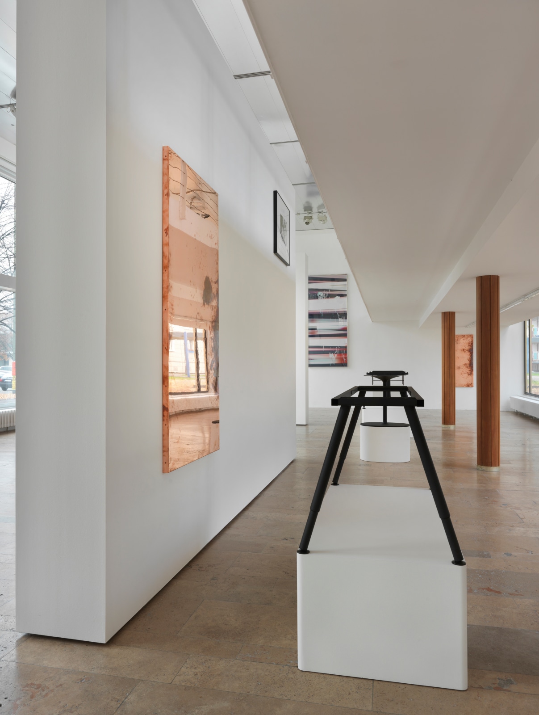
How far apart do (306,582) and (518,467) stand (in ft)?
18.1

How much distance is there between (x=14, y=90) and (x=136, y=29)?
5.17 metres

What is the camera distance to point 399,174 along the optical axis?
146 inches

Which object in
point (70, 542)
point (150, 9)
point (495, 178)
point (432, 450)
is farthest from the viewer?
point (432, 450)

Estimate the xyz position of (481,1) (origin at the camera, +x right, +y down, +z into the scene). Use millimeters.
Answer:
(809, -1361, 1901)

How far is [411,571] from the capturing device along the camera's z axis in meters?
1.99

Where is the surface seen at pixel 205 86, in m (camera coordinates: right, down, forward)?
(-0.47, -1.99, 3.66)

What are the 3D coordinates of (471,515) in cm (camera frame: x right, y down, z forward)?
(177, 139, 436)

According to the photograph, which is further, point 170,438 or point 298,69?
point 170,438

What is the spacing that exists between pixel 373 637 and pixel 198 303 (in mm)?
2216

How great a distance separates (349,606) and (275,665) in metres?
0.44

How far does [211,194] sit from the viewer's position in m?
3.66

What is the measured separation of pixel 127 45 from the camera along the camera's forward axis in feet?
8.32

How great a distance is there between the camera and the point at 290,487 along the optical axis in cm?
534

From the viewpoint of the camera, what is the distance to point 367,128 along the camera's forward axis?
117 inches

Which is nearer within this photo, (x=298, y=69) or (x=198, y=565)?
(x=298, y=69)

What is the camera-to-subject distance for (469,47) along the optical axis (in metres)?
2.18

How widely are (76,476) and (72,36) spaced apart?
2063 mm

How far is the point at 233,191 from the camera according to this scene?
171 inches

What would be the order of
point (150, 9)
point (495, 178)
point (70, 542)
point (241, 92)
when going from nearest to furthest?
1. point (70, 542)
2. point (150, 9)
3. point (495, 178)
4. point (241, 92)

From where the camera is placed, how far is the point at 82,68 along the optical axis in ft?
7.70

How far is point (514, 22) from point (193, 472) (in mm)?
2936

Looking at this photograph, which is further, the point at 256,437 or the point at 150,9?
the point at 256,437
